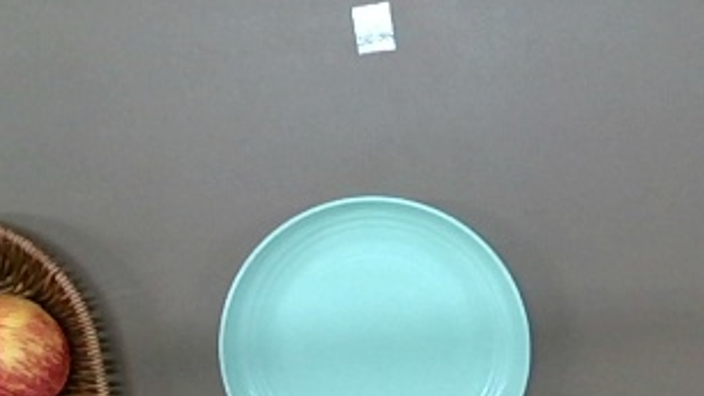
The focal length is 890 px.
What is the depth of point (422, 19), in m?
0.563
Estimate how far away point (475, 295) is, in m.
0.579
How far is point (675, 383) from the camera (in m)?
0.592
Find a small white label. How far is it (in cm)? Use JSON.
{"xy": [371, 17], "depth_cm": 56.3}
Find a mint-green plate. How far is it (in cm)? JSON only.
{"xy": [371, 321], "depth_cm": 58.6}
